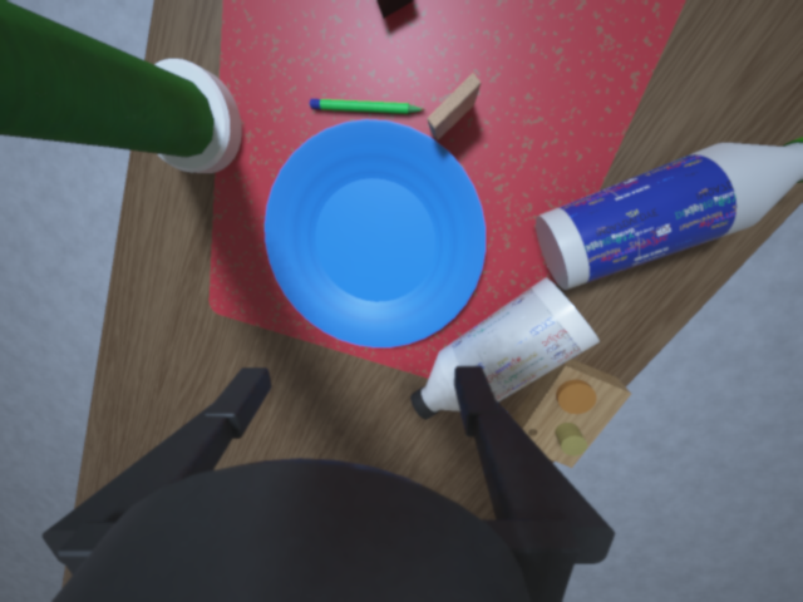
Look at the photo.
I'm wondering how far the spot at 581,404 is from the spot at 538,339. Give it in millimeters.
103
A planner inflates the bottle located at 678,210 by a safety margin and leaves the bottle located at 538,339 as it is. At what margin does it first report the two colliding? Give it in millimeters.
4
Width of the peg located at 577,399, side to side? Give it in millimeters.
34
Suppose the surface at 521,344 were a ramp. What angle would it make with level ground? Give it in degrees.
24
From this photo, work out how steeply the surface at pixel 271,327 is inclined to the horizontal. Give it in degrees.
1
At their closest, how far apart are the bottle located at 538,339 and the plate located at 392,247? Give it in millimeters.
18
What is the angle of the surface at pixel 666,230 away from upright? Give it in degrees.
82
